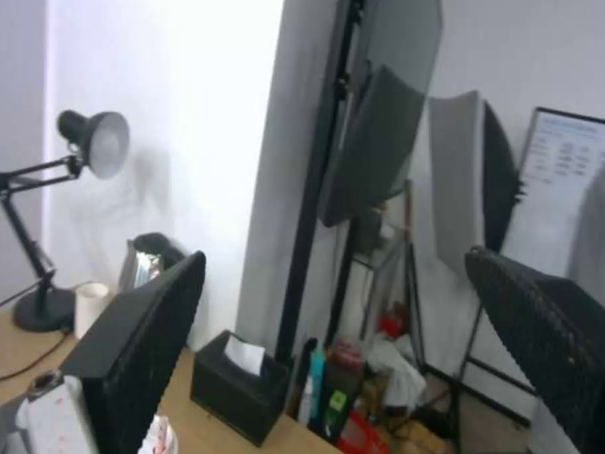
- camera range to the spot at (246, 277): 84 centimetres.
- camera depth of the spot at (429, 201): 265 centimetres.
- est. distance the spot at (494, 416) to the spot at (433, 254): 106 centimetres.
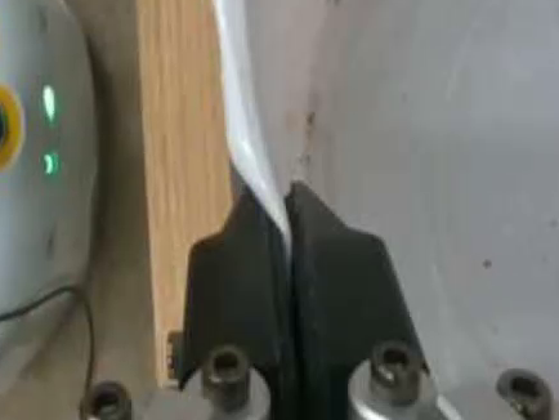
- camera range to the spot at (307, 414): 10 centimetres.
- camera depth of the spot at (344, 294): 11 centimetres.
- est. distance the spot at (344, 294) to the spot at (39, 338): 91 centimetres.
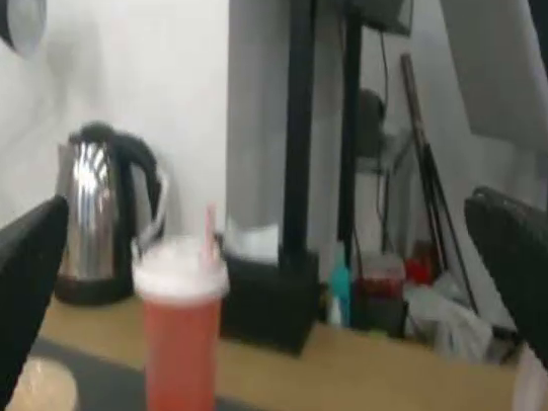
- camera range to the spot at (343, 221): 148 centimetres.
- camera depth of the spot at (476, 164): 282 centimetres.
- est. distance the spot at (281, 255) to the spot at (246, 345): 12 centimetres.
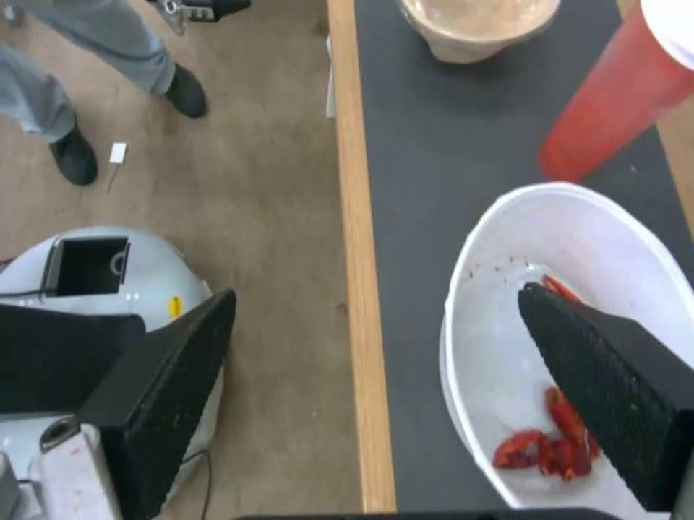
- camera range to the spot at (383, 256): 40 centimetres.
- camera depth of the spot at (325, 223): 130 centimetres.
- est. distance the spot at (19, 409) to the spot at (383, 256): 77 centimetres.
